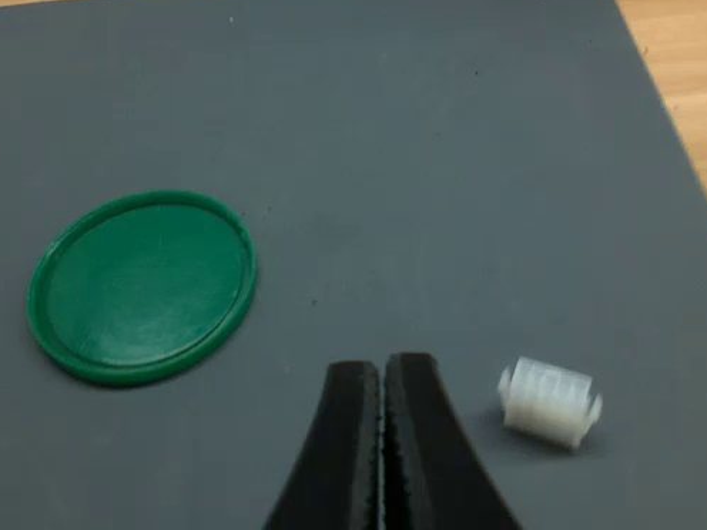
If the green lid were picked up and set down at the white terminal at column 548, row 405, which way would it have moved across the image: left or right?

Right

Compared to the green lid, which way vertically is the white terminal in the image, down or up?

Down

Does the green lid measure wider than 8 inches?

No

